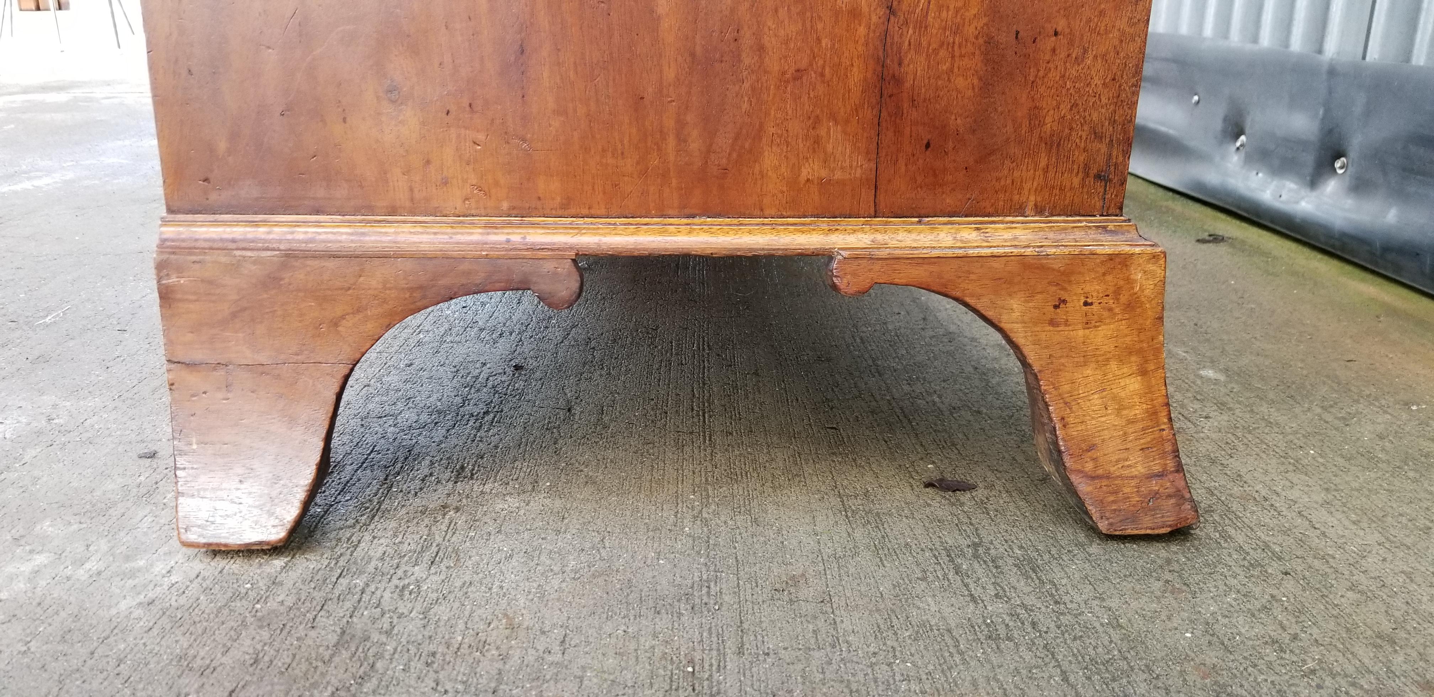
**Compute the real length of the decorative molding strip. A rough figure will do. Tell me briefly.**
Roughly 0.48 meters at its longest.

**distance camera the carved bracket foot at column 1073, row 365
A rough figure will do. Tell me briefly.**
It's 0.73 meters away.

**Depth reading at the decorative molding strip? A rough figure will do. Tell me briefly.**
Its depth is about 0.70 meters.

